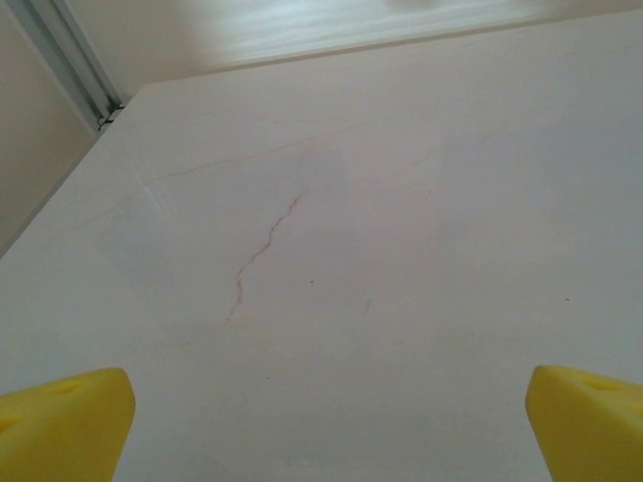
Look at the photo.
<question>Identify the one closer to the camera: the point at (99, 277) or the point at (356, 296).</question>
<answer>The point at (356, 296)</answer>
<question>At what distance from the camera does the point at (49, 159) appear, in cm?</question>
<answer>40.2 centimetres</answer>
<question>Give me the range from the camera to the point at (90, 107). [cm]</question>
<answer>45.0 centimetres</answer>
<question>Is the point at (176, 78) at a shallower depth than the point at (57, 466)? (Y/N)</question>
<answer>N</answer>
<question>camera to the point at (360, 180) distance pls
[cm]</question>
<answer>25.6 centimetres</answer>
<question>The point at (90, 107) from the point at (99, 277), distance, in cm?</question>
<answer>30.6 centimetres</answer>
